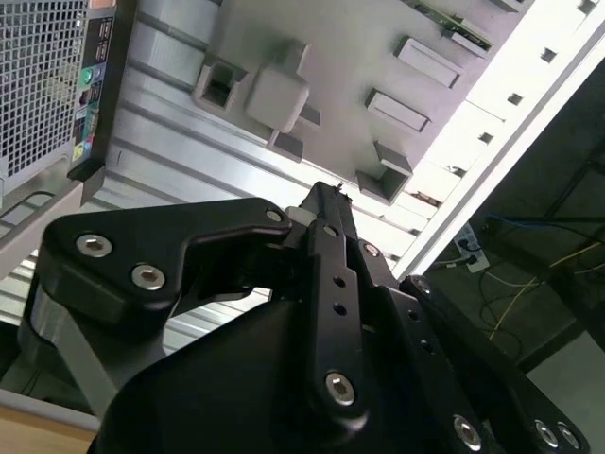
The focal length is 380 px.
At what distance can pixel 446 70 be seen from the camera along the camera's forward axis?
1.008ft

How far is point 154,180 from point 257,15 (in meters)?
0.19

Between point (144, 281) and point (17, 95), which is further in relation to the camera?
point (17, 95)

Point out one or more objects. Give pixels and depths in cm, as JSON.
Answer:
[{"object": "narrow greenish stick", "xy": [456, 28], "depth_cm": 28.3}]

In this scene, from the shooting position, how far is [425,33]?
300mm

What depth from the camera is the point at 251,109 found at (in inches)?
7.94

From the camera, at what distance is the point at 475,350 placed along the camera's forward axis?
0.10 meters

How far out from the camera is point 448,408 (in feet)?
0.23

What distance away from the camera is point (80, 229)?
0.07 metres

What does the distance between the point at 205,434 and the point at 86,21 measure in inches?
11.82

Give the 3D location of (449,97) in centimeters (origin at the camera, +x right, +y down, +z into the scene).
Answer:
(13.0, -11.1, 32.6)

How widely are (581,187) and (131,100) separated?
1397 mm

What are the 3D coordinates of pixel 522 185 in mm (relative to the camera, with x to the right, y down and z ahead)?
(736, -130, 1235)

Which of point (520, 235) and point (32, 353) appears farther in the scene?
point (520, 235)

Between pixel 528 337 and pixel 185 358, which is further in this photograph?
pixel 528 337

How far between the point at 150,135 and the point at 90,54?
3.66 inches

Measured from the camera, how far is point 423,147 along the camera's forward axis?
35.2cm

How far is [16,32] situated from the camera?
0.20m
